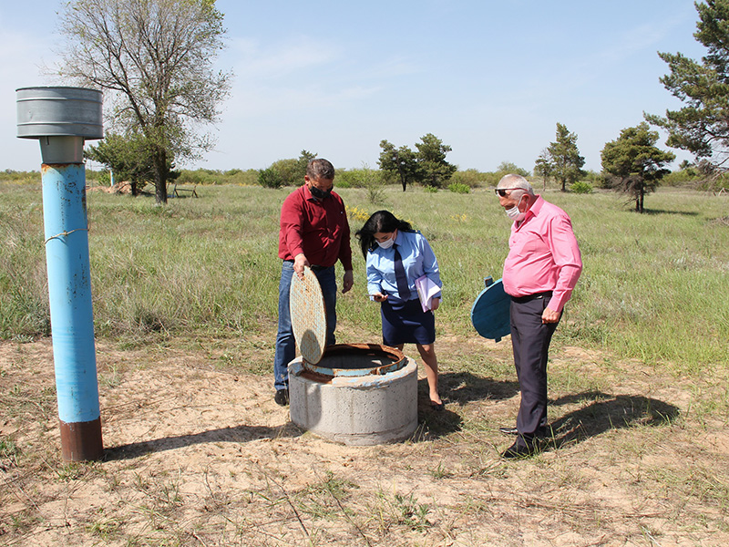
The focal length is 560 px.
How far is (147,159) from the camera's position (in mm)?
23688

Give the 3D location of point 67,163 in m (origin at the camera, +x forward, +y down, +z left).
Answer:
(3.18, -0.62, 1.67)

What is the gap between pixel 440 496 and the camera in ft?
10.4

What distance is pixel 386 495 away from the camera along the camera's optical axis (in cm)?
317

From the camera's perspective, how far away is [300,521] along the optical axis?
291cm

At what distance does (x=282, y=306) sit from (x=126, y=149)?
2083 cm

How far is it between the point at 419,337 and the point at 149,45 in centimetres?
2245

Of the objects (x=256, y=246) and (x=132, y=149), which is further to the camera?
(x=132, y=149)

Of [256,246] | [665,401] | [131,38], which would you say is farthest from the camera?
[131,38]

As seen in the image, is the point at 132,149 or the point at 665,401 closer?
the point at 665,401

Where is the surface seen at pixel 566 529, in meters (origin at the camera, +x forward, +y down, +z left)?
(2.84, 1.29, -1.02)

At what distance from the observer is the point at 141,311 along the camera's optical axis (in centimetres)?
634

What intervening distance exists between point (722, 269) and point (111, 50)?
2235 cm

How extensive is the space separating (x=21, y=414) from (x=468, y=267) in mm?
7097

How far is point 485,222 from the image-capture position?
19.8 m

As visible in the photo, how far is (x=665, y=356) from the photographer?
18.7 ft

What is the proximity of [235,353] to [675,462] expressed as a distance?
13.4ft

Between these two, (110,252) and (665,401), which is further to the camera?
(110,252)

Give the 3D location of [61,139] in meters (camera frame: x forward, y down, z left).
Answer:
(3.16, -0.75, 1.70)

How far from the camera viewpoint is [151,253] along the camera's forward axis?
8.64 m

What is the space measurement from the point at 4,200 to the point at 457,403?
20.1m

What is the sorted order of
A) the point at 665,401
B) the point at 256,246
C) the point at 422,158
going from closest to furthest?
the point at 665,401, the point at 256,246, the point at 422,158

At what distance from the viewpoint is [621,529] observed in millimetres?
2834
